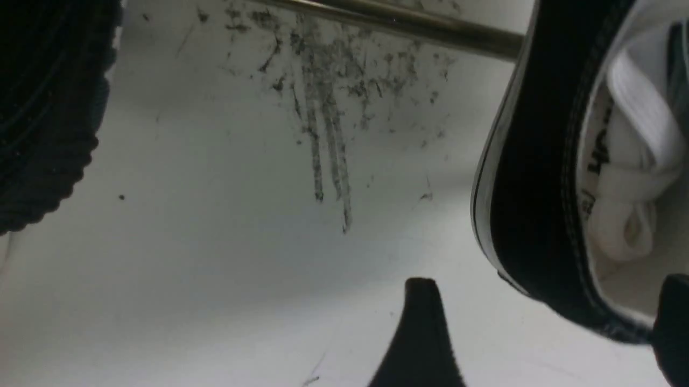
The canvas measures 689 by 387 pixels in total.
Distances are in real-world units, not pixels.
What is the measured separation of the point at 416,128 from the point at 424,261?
0.074 m

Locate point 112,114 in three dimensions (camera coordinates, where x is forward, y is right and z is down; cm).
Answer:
(25.1, -12.4, -4.5)

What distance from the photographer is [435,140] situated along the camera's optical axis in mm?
269

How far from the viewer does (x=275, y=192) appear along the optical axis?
26.2 centimetres

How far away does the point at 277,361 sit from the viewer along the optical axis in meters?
0.268

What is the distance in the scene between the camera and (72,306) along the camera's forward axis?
0.835ft

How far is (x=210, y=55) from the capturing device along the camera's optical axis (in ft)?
0.832

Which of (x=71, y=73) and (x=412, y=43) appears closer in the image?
(x=71, y=73)

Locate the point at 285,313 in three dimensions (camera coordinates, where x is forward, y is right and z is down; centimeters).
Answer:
(26.7, -3.8, 6.1)

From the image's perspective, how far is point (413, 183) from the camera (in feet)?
0.883

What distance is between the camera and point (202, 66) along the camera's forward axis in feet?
0.832

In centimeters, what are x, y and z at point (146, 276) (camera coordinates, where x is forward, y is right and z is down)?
(25.8, -10.9, 3.9)

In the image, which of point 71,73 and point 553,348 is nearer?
point 71,73

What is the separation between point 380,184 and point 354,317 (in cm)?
7.5

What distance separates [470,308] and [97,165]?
214 mm

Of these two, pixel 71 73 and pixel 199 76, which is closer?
pixel 71 73

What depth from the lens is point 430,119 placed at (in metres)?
0.268

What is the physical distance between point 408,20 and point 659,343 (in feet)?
0.663

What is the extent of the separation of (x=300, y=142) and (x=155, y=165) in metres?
0.076

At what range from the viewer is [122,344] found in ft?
0.848

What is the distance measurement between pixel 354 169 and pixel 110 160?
126 millimetres
